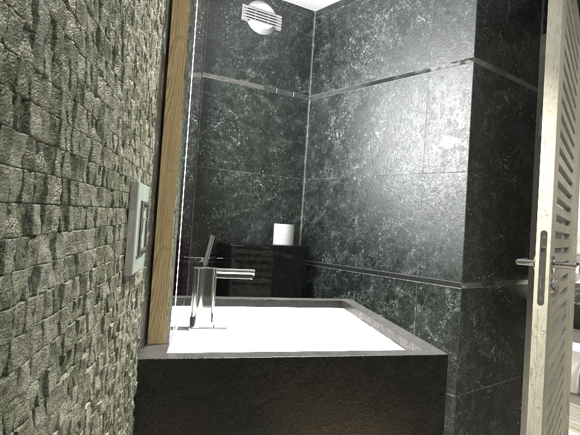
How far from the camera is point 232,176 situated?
10.7 ft

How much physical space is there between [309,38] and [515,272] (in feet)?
6.78

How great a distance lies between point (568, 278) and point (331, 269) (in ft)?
4.58

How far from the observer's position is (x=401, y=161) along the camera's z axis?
2752mm

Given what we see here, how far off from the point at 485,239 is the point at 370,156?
854 mm

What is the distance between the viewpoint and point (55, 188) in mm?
397

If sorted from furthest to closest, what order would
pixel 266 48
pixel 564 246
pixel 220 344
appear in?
1. pixel 266 48
2. pixel 564 246
3. pixel 220 344

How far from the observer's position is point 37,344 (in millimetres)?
380

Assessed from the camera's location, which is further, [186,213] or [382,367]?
[186,213]

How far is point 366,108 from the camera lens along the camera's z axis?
3.01 metres

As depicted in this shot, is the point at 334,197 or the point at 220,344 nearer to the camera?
the point at 220,344

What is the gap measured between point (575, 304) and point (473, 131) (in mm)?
2650

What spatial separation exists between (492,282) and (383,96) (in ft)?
4.04

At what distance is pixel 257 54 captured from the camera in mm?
3317

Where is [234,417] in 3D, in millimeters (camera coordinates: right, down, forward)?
(-103, 379, 985)

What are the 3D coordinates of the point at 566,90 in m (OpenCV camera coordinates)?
(1.15, -0.53, 1.95)

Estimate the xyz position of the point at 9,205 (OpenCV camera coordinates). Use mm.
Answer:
(-159, -7, 317)

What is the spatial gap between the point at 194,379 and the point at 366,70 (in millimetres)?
2470

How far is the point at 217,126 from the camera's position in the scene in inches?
126

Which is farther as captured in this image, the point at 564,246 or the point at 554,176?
the point at 564,246

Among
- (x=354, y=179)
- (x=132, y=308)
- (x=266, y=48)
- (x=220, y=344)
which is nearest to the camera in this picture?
(x=132, y=308)

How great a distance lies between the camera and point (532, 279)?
271cm

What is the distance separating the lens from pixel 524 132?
2.69 metres
